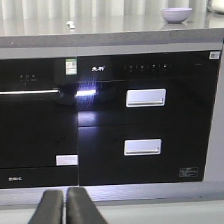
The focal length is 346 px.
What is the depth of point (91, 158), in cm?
153.1
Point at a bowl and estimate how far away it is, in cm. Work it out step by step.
Pixel: (176, 14)
Edge pixels: (162, 16), (190, 14)
Span in the image = sqrt((190 - 162)**2 + (16 - 14)**2) = 28 px
Actual span ~ 12.3 cm
Distance from the camera = focal length * actual span / span in the image = 346 * 12.3 / 28 = 152.0 cm
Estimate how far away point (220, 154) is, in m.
1.55
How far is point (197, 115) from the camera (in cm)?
146.2
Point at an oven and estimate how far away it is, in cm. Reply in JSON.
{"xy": [7, 118], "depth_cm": 143.9}
